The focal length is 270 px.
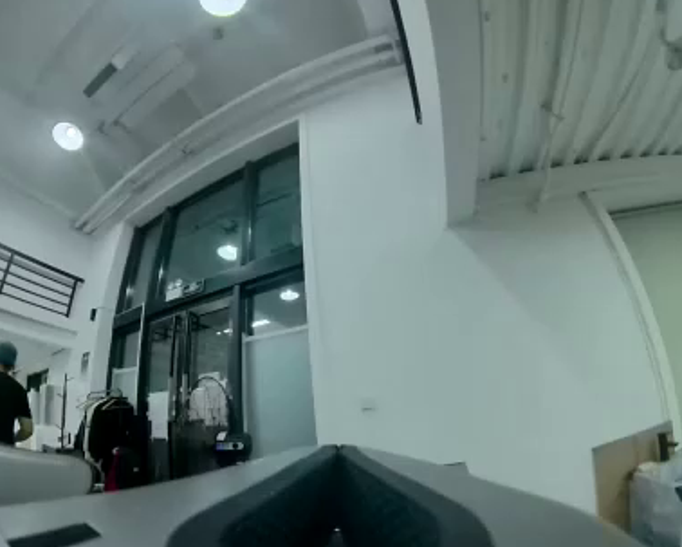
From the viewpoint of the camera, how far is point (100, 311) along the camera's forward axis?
11.559 feet

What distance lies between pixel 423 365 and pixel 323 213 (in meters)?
1.56

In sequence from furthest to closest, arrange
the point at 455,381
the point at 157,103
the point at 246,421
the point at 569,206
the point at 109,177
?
1. the point at 109,177
2. the point at 157,103
3. the point at 246,421
4. the point at 569,206
5. the point at 455,381

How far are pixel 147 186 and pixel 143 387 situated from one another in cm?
337.8

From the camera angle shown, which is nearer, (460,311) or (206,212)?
(460,311)

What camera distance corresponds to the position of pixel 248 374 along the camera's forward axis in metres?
2.44

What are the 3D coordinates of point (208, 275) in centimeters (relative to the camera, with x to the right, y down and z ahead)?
(-170.1, -0.7, 330.7)

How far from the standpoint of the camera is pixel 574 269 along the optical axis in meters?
1.50

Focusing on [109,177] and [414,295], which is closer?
[414,295]

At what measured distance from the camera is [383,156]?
8.247 feet

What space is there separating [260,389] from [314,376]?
814 millimetres

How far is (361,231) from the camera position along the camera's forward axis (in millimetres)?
2220

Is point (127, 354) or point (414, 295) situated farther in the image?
point (127, 354)

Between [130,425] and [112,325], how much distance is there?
6.187 ft

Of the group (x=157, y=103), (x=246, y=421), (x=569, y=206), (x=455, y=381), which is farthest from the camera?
(x=157, y=103)

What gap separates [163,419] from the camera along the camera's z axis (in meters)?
2.52

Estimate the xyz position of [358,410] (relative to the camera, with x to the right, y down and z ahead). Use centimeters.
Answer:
(11.3, 89.5, 162.8)

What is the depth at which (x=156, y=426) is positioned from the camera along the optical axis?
2.52 metres

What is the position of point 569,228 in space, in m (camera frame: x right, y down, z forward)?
(1.624, -0.373, 1.622)

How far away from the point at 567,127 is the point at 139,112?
5100 millimetres

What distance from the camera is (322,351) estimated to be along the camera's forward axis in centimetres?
190.4

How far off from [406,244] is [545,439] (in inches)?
62.70

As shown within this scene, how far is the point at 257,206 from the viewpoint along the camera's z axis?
11.574 feet
